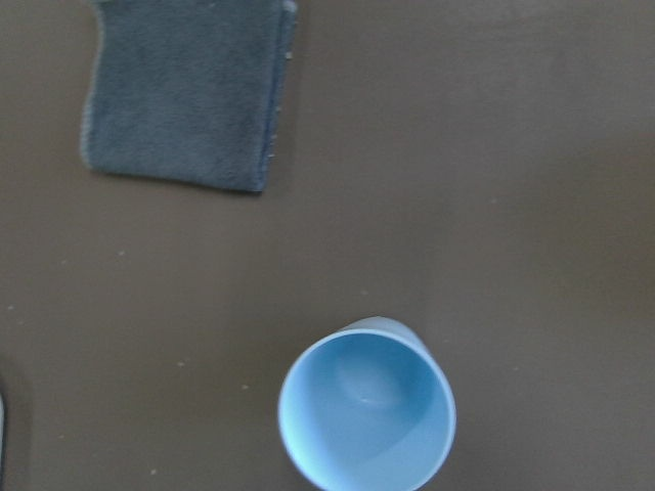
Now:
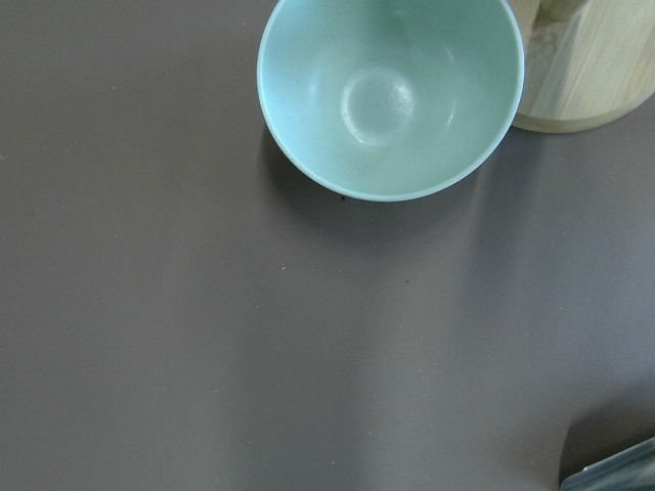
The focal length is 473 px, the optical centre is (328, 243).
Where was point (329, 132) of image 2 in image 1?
out of view
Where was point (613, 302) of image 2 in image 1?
out of view
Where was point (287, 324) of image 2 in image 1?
out of view
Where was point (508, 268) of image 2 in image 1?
out of view
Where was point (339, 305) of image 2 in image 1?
out of view
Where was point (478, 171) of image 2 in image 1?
out of view
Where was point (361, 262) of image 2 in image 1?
out of view
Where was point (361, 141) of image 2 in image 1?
out of view
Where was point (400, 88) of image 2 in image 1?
out of view
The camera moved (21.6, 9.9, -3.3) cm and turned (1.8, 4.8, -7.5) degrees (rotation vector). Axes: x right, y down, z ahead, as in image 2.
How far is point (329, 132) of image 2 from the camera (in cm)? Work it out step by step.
In image 1: out of view, so can't triangulate
Depth ≈ 28.4 cm
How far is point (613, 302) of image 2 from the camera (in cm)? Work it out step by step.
In image 1: out of view, so can't triangulate
Depth ≈ 28.1 cm
